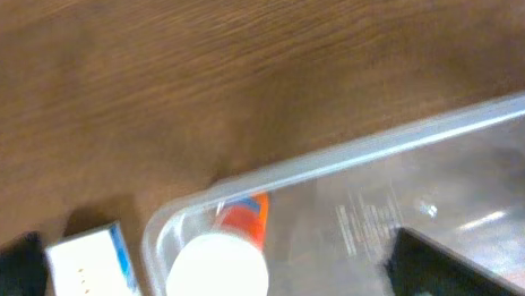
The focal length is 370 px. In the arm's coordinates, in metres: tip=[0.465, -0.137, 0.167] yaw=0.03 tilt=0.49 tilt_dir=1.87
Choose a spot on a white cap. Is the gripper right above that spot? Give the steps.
White cap: at (216, 287)
Going straight down, the gripper lands at: (252, 170)
Gap right in the picture ≈ -0.005 m
Gap up in the picture ≈ -0.025 m
Picture right, in the arm's axes = (cos(yaw), sin(yaw)) = (cos(0.03), sin(0.03)) = (1.000, 0.030)
Picture up, in the arm's axes = (-sin(yaw), cos(yaw)) = (-0.030, 1.000)
Move = gap right × picture right + gap up × picture up = -0.005 × (1.000, 0.030) + (-0.025) × (-0.030, 1.000) = (-0.004, -0.025) m
Target = tip + move = (0.465, -0.137) + (-0.004, -0.025) = (0.461, -0.162) m
Length of the move = √((-0.004)² + (-0.025)²) = 0.025 m
Lined up (within 0.02 m)? 0.025 ≥ 0.02, so no
